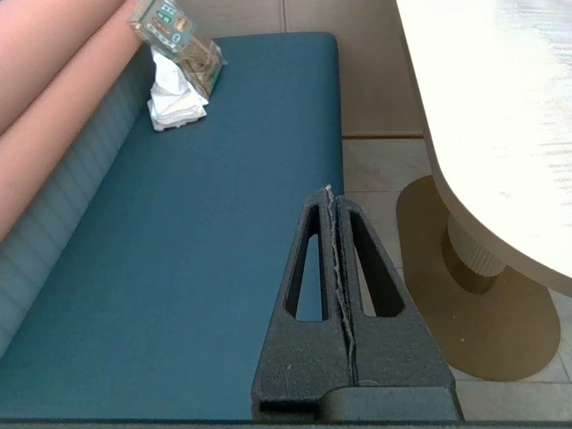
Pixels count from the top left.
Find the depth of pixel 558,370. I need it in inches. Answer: 36.5 inches
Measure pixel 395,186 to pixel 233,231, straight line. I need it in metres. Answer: 0.814 metres
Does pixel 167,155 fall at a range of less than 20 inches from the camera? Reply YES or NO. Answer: NO
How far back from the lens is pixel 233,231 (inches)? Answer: 27.7 inches
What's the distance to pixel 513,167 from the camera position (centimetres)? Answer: 35.2 centimetres
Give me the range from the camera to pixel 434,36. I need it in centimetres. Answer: 54.1 centimetres
